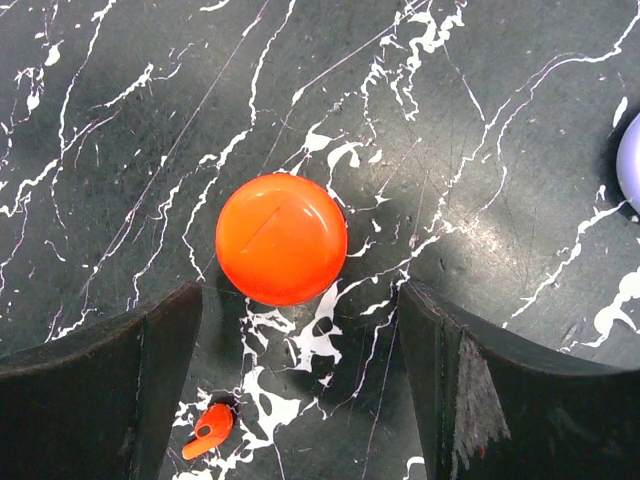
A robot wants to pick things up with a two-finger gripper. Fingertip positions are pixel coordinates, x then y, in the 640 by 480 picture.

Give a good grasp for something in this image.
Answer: [[263, 150], [310, 325]]

